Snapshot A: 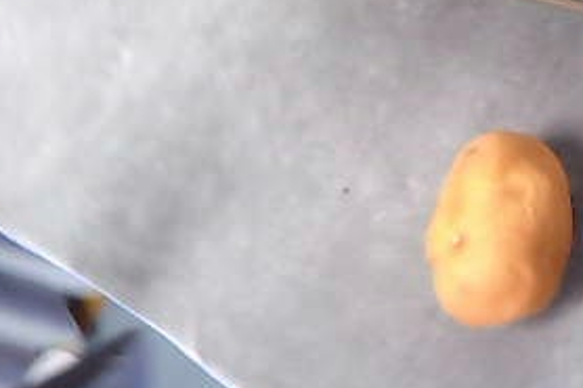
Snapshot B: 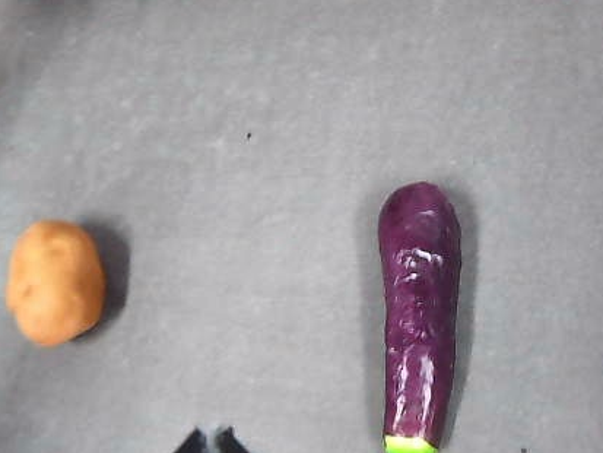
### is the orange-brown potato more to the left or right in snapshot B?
Left

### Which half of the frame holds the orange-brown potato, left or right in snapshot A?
Right

